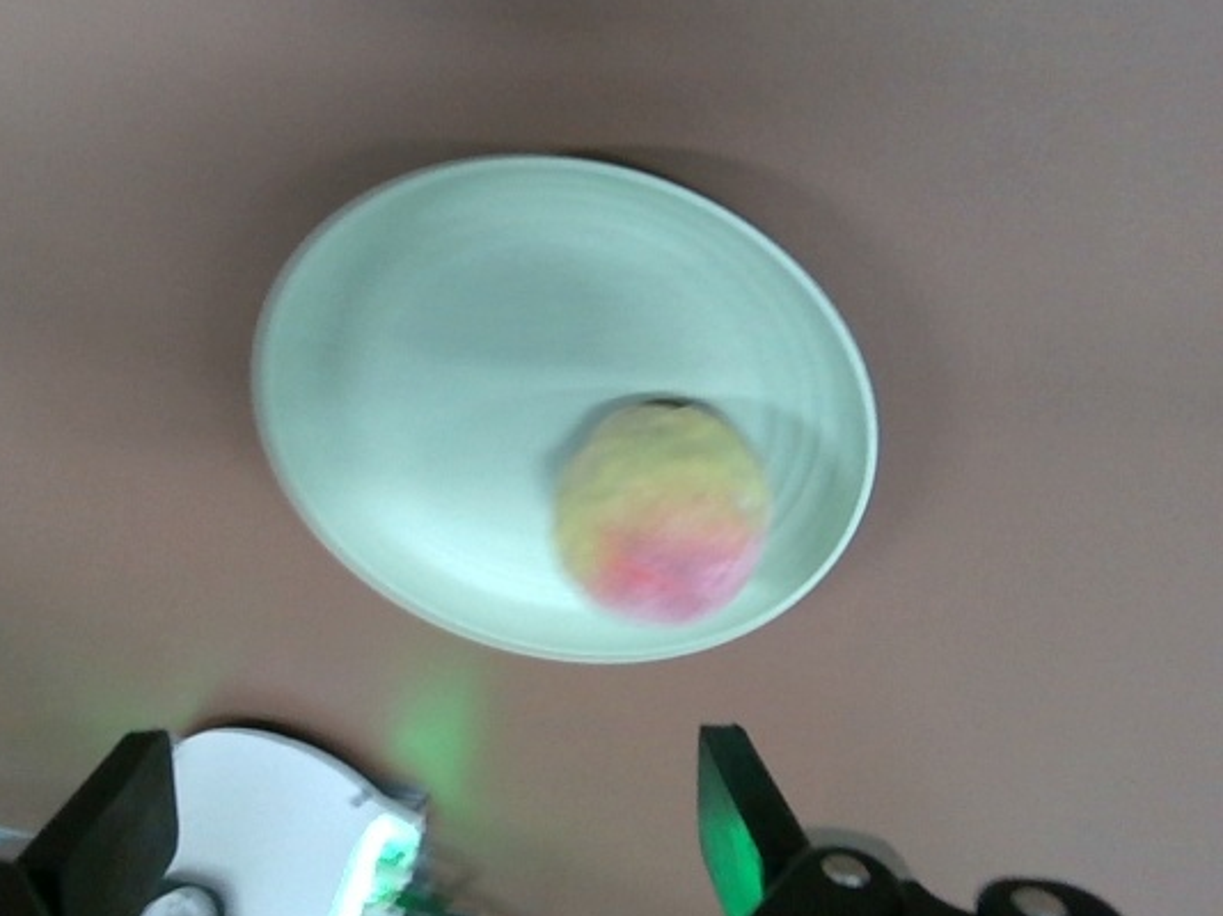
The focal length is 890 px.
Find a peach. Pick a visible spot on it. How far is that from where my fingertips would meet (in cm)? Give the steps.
Where the fingertips would meet: at (437, 743), depth ≈ 16.4 cm
Peach: at (665, 509), depth ≈ 29.3 cm
Ahead = object depth − fingertip depth = 29.3 − 16.4 = 12.9 cm
Right of the fingertips ≈ 6.7 cm
Down from the fingertips ≈ -3.0 cm
Total distance = √(ahead² + right² + down²) = √(12.9² + 6.7² + (-3.0)²) = 14.8 cm
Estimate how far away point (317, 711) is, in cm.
52.3
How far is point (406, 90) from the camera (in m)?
0.291
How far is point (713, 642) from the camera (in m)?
0.373
